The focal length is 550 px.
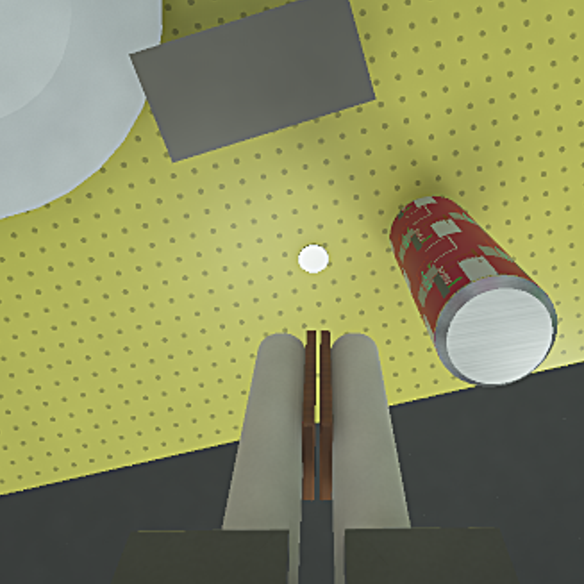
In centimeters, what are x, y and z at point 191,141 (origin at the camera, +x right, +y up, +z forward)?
(-4.6, 7.0, 25.2)

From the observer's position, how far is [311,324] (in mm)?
377

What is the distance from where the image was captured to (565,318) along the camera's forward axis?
14.68 inches

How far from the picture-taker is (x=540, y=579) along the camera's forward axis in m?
1.42

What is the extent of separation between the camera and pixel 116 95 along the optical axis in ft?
0.98

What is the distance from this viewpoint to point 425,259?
0.27m

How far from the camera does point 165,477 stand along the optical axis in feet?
4.26

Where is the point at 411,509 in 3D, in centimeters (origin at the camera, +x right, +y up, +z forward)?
(28.2, -49.9, 133.3)

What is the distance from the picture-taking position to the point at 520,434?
1.24 metres

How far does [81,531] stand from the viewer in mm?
1362
